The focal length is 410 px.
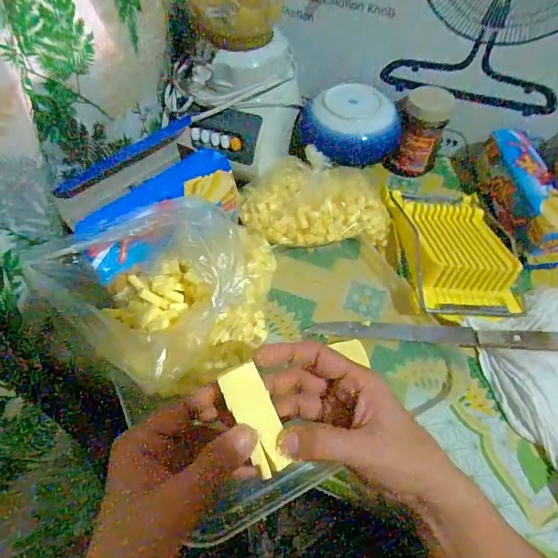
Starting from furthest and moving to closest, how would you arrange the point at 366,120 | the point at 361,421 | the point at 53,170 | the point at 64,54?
the point at 366,120
the point at 53,170
the point at 64,54
the point at 361,421

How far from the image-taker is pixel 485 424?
387 mm

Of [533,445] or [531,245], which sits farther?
[531,245]

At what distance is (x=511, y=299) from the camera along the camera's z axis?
447 mm

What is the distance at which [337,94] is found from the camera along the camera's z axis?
525mm

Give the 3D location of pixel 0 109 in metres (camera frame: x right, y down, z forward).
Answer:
(-0.188, -0.115, 0.279)

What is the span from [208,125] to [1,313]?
0.308 metres

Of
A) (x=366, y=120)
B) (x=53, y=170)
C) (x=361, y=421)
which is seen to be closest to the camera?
(x=361, y=421)

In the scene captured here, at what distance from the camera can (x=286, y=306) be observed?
457mm

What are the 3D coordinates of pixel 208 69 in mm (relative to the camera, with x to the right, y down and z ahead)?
(-82, -243, 478)

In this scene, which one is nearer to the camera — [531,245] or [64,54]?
[64,54]

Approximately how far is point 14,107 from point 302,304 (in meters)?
0.308

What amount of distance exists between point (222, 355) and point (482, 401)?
255mm

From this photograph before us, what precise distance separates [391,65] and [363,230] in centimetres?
23.4

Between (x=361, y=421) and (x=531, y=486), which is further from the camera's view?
(x=531, y=486)

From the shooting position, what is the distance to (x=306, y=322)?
44.1cm

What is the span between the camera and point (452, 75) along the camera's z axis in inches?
20.52

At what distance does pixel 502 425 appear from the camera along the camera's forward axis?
0.385m

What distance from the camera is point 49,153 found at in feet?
1.256

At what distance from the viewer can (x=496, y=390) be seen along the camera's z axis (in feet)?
1.310

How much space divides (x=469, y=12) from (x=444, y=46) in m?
0.043

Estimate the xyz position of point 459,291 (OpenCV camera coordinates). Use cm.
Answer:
(19.3, 1.3, 44.1)

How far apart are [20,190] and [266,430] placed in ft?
0.858
